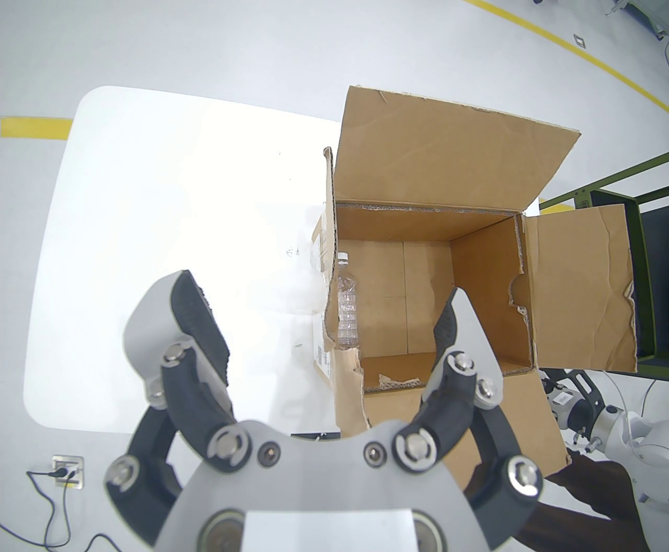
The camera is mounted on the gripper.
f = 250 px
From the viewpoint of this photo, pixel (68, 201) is 38.6 centimetres away.
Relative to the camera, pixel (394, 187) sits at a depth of 30.8 centimetres.
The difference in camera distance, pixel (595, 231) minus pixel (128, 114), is -10.1 centimetres.
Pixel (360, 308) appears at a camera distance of 46.2 centimetres.
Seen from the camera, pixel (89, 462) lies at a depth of 71.4 centimetres.
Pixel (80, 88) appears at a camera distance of 94.9 centimetres.
